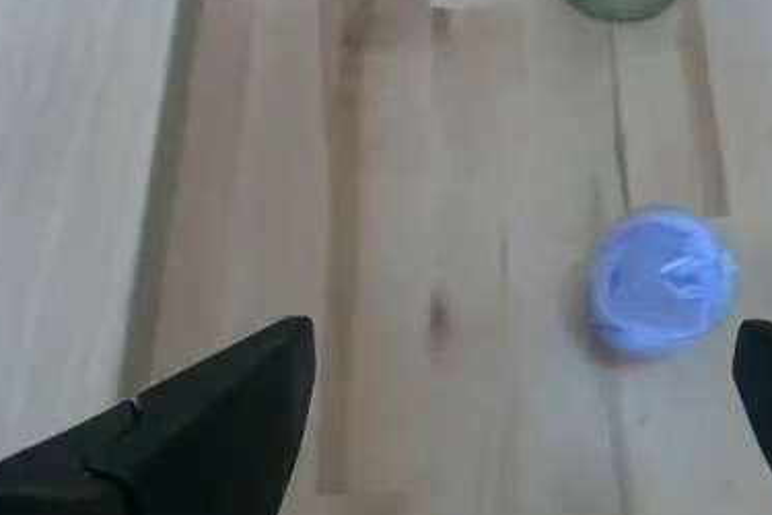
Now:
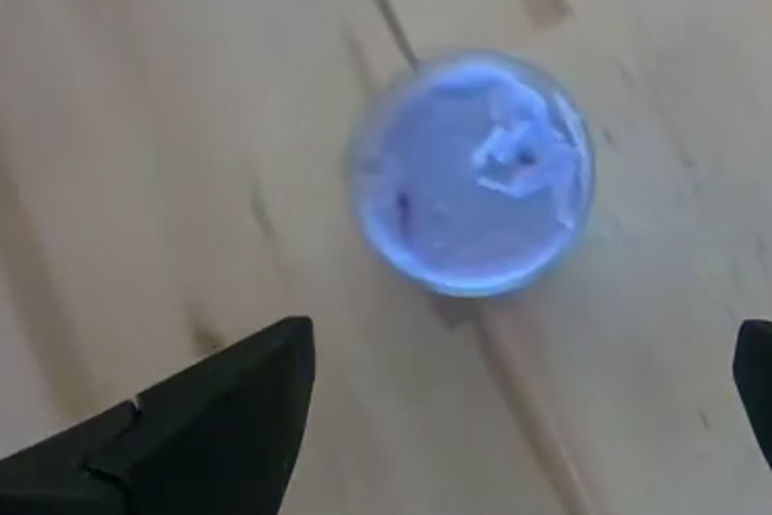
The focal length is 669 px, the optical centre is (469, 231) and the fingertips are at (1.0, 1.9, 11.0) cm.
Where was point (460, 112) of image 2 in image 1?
[665, 240]
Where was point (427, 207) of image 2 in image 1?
[627, 283]
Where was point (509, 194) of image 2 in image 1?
[676, 295]
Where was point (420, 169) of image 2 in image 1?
[631, 262]
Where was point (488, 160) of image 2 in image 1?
[671, 272]
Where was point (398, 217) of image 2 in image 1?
[609, 283]
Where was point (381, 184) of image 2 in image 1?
[607, 261]
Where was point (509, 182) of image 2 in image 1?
[679, 288]
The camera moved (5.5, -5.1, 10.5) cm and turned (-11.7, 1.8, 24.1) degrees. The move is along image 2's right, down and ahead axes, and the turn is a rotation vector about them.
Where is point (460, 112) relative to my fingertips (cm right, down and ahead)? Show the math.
In image 1: (665, 240)
Lens distortion: small
With the camera's turn undone = (665, 240) rotated by (11.7, -1.8, -24.1) degrees = (606, 27)
Disparity in x = 606 - 460 = 146 px
Pixels from centre = 606 - 469 = 137 px
Depth = (focal length * move right - pixels from centre * move ahead) / disparity = (669 * 5.5 - 137 * 10.5) / 146 = (3679.5 - 1438.5) / 146 = 2241 / 146 = 15.3 cm
Right of the camera = (x - centre x) * depth / focal length = (460 - 469) * 15.3 / 669 = -0.2 cm
Down from the camera = (y - centre y) * depth / focal length = (112 - 231) * 15.3 / 669 = -2.7 cm
From the fingertips = (right, down, depth) - fingertips = (-0.2, -2.7, 15.3) - (1.0, 1.9, 11.0) = (-1.2, -4.6, 4.3) cm
Is that point where the fingertips would close? no
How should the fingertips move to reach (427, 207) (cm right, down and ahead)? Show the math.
In image 1: (627, 283)
Lens distortion: small
With the camera's turn undone = (627, 283) rotated by (11.7, -1.8, -24.1) degrees = (587, 84)
Disparity in x = 587 - 427 = 160 px
Pixels from centre = 587 - 469 = 118 px
Depth = (focal length * move right - pixels from centre * move ahead) / disparity = (669 * 5.5 - 118 * 10.5) / 160 = (3679.5 - 1239) / 160 = 2440.5 / 160 = 15.3 cm
Right of the camera = (x - centre x) * depth / focal length = (427 - 469) * 15.3 / 669 = -1.0 cm
Down from the camera = (y - centre y) * depth / focal length = (207 - 231) * 15.3 / 669 = -0.5 cm
From the fingertips = (right, down, depth) - fingertips = (-1.0, -0.5, 15.3) - (1.0, 1.9, 11.0) = (-2.0, -2.4, 4.3) cm
Is that point where the fingertips would close? no
